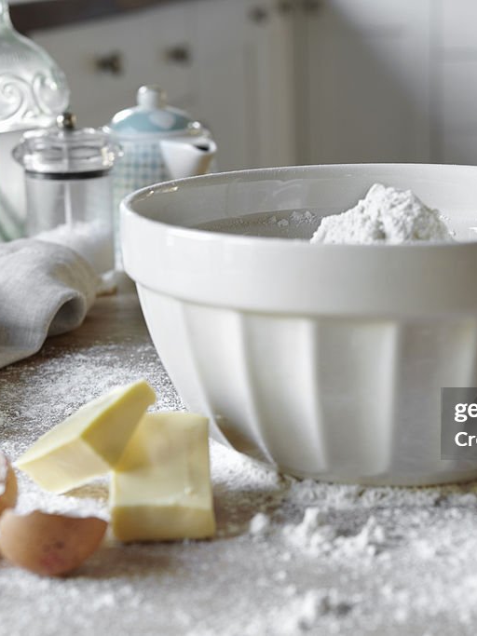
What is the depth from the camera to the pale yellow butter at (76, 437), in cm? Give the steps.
Opposite edges: (33, 482), (156, 396)
Physical size across the line of sight ≈ 8.0 cm
Size in the image = sqrt((156 - 33)^2 + (482 - 396)^2) = 150 px
Focal length ≈ 1060 px
Distance = focal length * physical size / size in the image = 1060 * 8.0 / 150 = 56.5 cm
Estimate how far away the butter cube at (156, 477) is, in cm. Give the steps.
Opposite edges: (160, 412), (160, 541)
Physical size across the line of sight ≈ 6.8 cm
Size in the image = 541 - 412 = 129 px
Distance = focal length * physical size / size in the image = 1060 * 6.8 / 129 = 55.9 cm
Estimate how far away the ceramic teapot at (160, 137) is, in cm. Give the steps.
Opposite edges: (112, 180), (216, 145)
Physical size across the line of sight ≈ 13.3 cm
Size in the image = sqrt((216 - 112)^2 + (180 - 145)^2) = 110 px
Distance = focal length * physical size / size in the image = 1060 * 13.3 / 110 = 128.2 cm
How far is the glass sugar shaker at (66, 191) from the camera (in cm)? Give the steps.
Opposite edges: (109, 134), (109, 271)
Physical size across the line of sight ≈ 15.4 cm
Size in the image = 271 - 134 = 137 px
Distance = focal length * physical size / size in the image = 1060 * 15.4 / 137 = 119.2 cm
